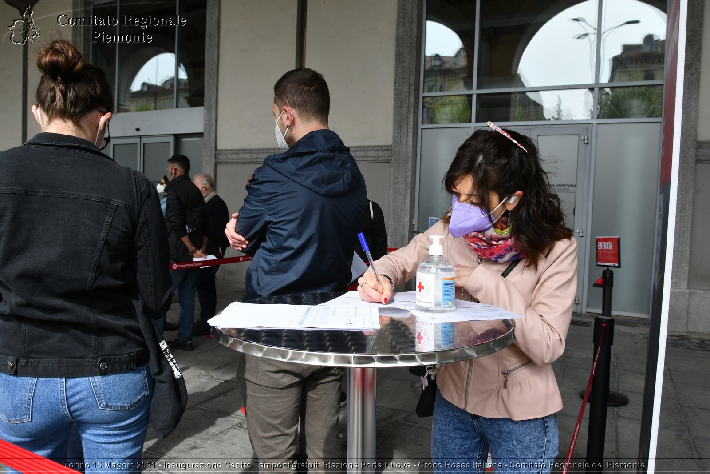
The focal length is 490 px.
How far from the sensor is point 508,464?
1541 mm

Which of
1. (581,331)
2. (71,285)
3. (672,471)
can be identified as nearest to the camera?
(71,285)

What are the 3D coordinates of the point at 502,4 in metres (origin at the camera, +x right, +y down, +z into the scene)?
(2.21, -3.49, 7.40)

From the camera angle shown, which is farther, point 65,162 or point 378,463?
point 378,463

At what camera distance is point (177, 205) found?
5.08 metres

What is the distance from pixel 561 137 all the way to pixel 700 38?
6.25ft

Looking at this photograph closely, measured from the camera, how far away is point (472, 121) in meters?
7.45

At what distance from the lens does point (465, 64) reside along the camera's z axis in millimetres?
7562

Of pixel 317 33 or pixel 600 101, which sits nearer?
pixel 600 101

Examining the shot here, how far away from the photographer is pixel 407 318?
143 centimetres

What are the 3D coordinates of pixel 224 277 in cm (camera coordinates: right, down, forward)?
(-241, 75, 911)

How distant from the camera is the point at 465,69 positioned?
7.57 meters

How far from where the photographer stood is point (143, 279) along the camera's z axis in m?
1.62

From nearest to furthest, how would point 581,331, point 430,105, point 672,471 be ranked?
point 672,471 < point 581,331 < point 430,105

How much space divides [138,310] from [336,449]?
106 cm

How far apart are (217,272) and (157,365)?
26.0ft

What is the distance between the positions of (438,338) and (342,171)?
1.05 meters

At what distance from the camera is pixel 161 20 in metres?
10.5

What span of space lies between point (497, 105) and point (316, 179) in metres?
6.13

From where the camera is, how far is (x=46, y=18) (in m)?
12.0

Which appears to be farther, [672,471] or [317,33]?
[317,33]

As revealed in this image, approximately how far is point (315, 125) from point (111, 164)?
3.01ft

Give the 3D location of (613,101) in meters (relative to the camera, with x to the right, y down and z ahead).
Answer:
(3.52, -1.84, 6.70)
